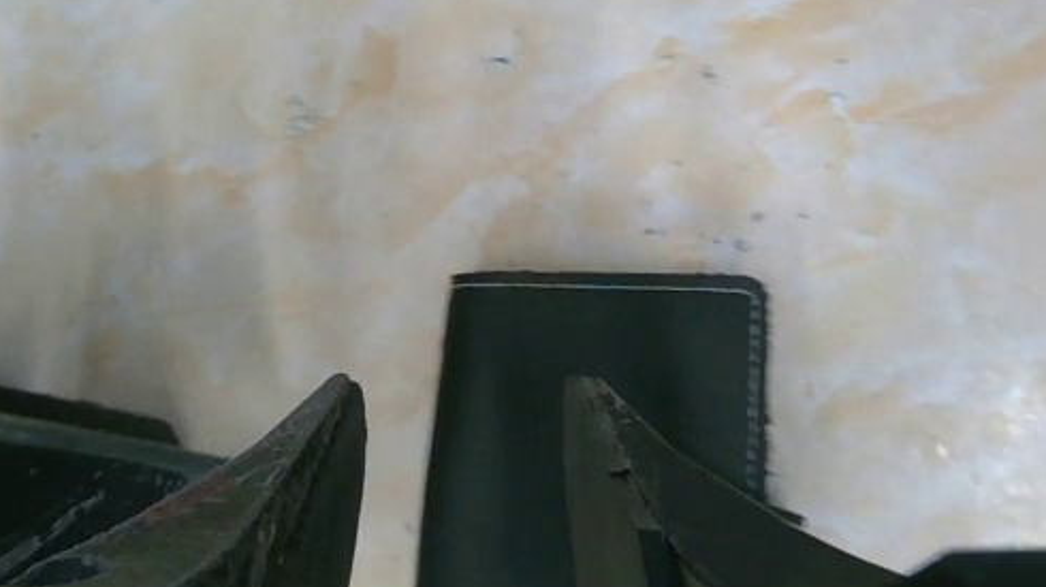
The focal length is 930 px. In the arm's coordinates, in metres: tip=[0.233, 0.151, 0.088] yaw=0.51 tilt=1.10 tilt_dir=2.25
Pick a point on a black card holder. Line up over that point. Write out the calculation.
Black card holder: pixel (662, 334)
Spot straight below the gripper: (573, 414)
Gap right in the picture ≈ 0.024 m
Gap up in the picture ≈ 0.016 m
Picture right, in the arm's axes = (cos(yaw), sin(yaw)) = (cos(0.51), sin(0.51)) = (0.873, 0.488)
Picture up, in the arm's axes = (-sin(yaw), cos(yaw)) = (-0.488, 0.873)
Move = gap right · picture right + gap up · picture up = 0.024 · (0.873, 0.488) + 0.016 · (-0.488, 0.873) = (0.013, 0.026) m
Goal = tip + move = (0.233, 0.151) + (0.013, 0.026) = (0.246, 0.177) m
Length of the move = √(0.013² + 0.026²) = 0.029 m
Lined up before moving (within 0.02 m)? 0.029 ≥ 0.02, so no
